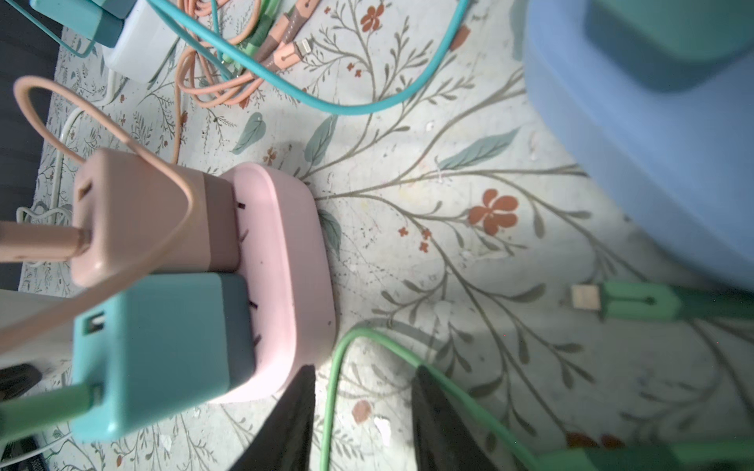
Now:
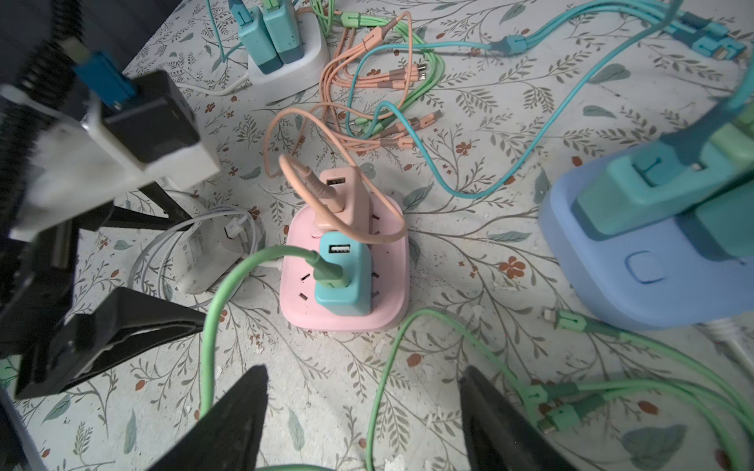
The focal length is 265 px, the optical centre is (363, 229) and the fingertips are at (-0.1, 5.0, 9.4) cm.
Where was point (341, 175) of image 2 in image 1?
[89, 176]
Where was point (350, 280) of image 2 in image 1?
[101, 391]
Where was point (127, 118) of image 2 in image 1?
out of view
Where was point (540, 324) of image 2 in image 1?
[568, 316]
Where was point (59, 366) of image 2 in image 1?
out of view
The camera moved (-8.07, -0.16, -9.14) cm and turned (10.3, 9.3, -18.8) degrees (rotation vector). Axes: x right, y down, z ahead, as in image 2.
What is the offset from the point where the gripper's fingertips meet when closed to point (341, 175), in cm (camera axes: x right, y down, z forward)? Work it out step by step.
Same point in image 1: (89, 176)
Lens distortion: small
Corrected for the turn = (89, 176) rotated by (-10.3, -9.3, 18.8) degrees = (34, 114)
Shift in x = 34 - 341 = -307 px
Pixels from centre = 34 - 363 = -329 px
Depth = (focal length · move right - pixels from centre · move ahead) / shift = (265 · (-8.07) - (-329) · (-9.14)) / (-307) = (-2138.55 - 3007.06) / (-307) = -5145.61 / (-307) = 16.8 cm
Right of the camera ≈ -1.4 cm
Down from the camera ≈ -3.2 cm
Offset = (right, down, depth) - fingertips = (-1.4, -3.2, 16.8) - (-0.1, 5.0, 9.4) = (-1.3, -8.2, 7.4) cm
Between the fingers? no
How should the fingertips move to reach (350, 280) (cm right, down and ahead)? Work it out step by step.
Same point in image 1: (101, 391)
Lens distortion: small
Corrected for the turn = (101, 391) rotated by (-10.3, -9.3, 18.8) degrees = (-114, 372)
Shift in x = -114 - 350 = -464 px
Pixels from centre = -114 - 363 = -477 px
Depth = (focal length · move right - pixels from centre · move ahead) / shift = (265 · (-8.07) - (-477) · (-9.14)) / (-464) = (-2138.55 - 4359.78) / (-464) = -6498.33 / (-464) = 14.0 cm
Right of the camera ≈ -0.7 cm
Down from the camera ≈ 2.5 cm
Offset = (right, down, depth) - fingertips = (-0.7, 2.5, 14.0) - (-0.1, 5.0, 9.4) = (-0.6, -2.5, 4.6) cm
Between the fingers? no
